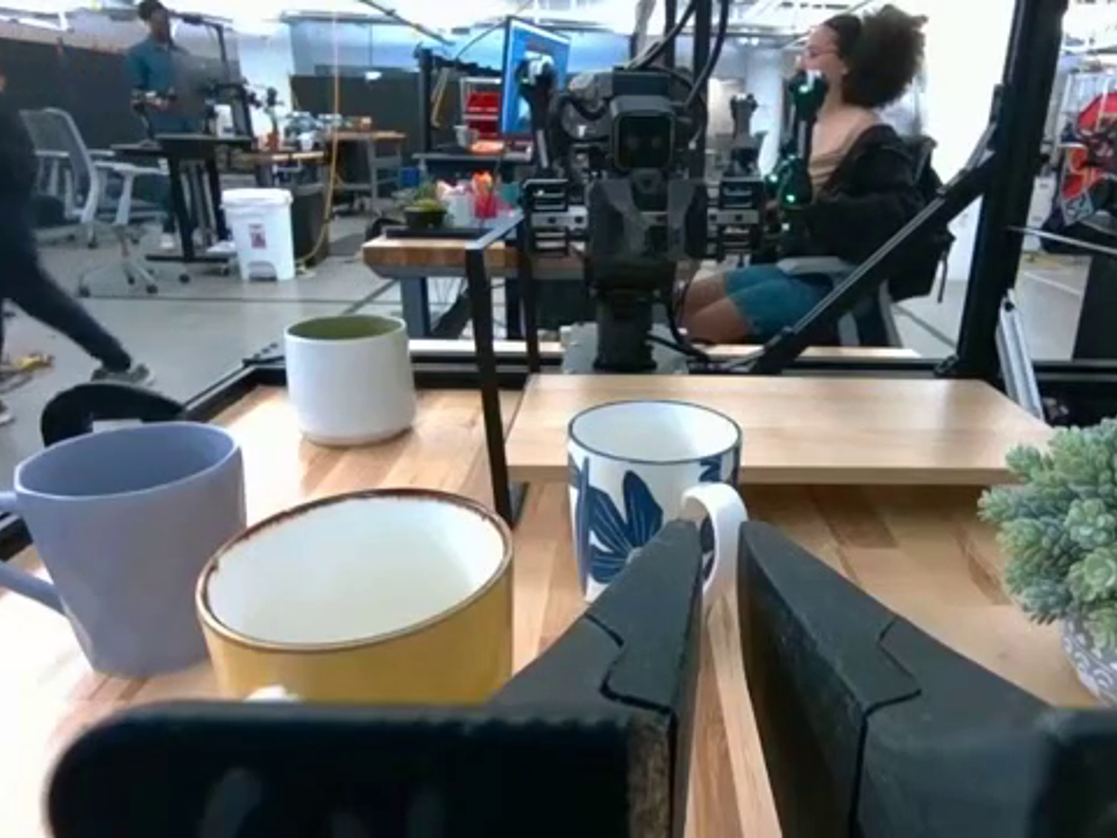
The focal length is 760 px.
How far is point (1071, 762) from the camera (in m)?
0.036
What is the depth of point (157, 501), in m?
0.323
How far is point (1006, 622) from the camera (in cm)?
41.1
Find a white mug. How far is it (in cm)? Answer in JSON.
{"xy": [669, 431], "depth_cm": 40.6}
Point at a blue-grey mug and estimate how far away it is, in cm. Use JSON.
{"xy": [126, 499], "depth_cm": 31.6}
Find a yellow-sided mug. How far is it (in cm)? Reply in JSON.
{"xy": [354, 594], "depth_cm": 25.0}
